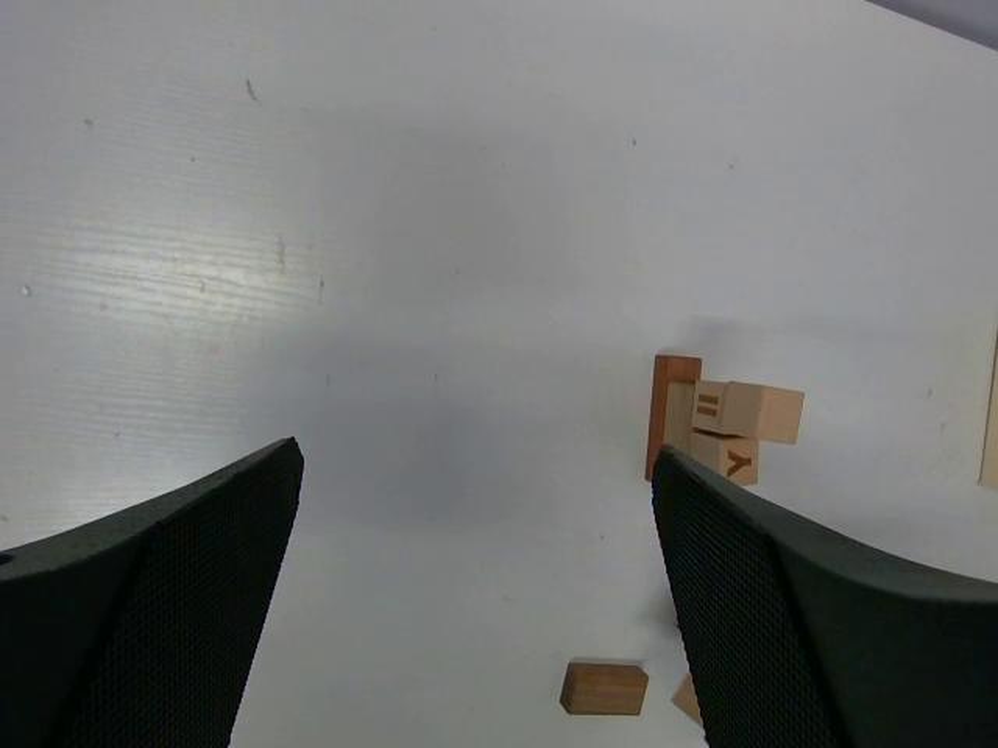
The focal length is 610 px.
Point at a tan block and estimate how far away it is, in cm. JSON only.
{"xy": [764, 413], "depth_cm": 33.0}
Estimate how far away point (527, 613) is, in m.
0.41
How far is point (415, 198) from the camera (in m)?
0.36
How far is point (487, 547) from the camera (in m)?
0.40
